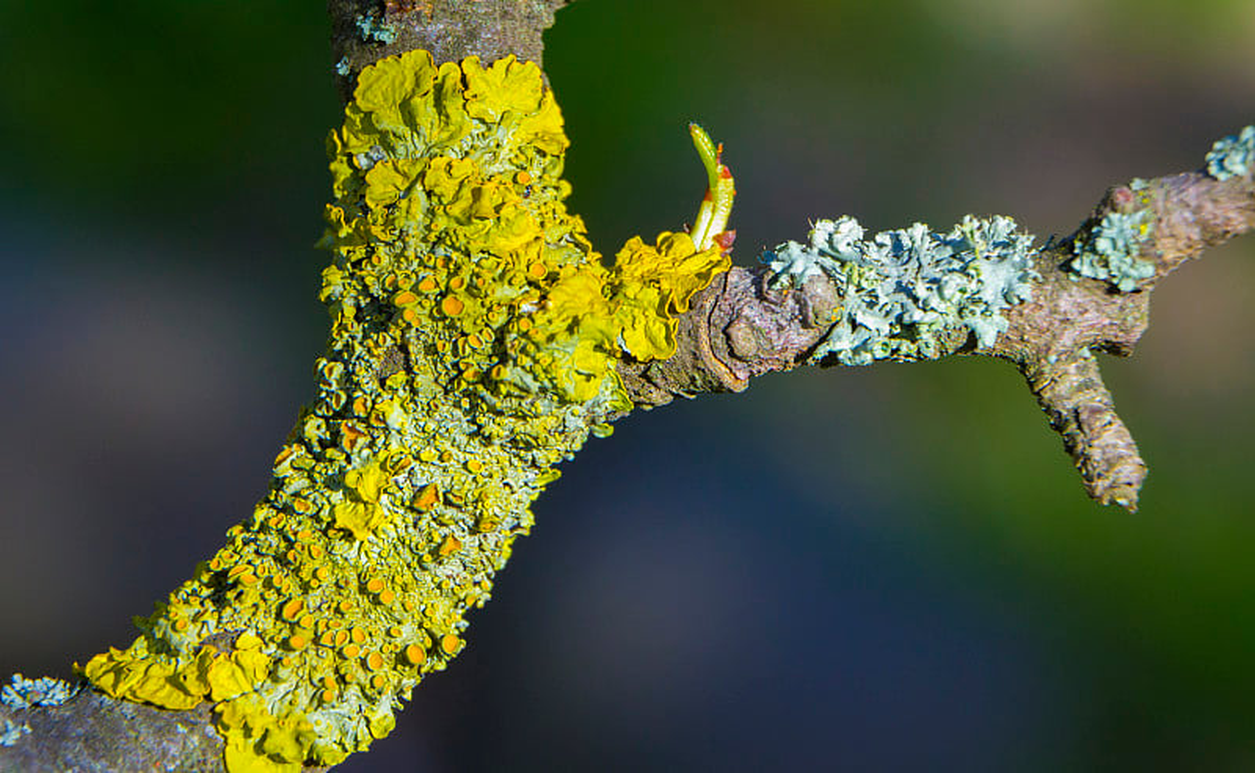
Depth estimate for the gray-green lichen @ [910, 286], please.
[1] 0.071 metres
[2] 0.105 metres
[2] 0.105 metres
Along the viewing direction, how far away is the point at [1189, 231]?
[1] 0.157 metres
[2] 0.094 metres
[2] 0.094 metres
distance from camera to the point at [518, 375]?
[1] 0.048 metres
[2] 0.102 metres
[2] 0.102 metres
Give the 3D distance separating the gray-green lichen @ [910, 286] and the point at [518, 375].
[1] 0.096 metres
[2] 0.158 metres
[3] 0.059 metres
[4] 0.036 metres
[4] 0.036 metres
please estimate depth for the point at [523, 19]
[1] 0.056 metres
[2] 0.118 metres
[2] 0.118 metres
depth of the point at [574, 312]
[1] 0.103 metres
[2] 0.181 metres
[3] 0.058 metres
[4] 0.320 metres
[1] 0.103 metres
If you measured straight from the point at [523, 19] to the point at [574, 312] with a ruler, what would you get?
[1] 0.071 metres
[2] 0.017 metres
[3] 0.035 metres
[3] 0.035 metres
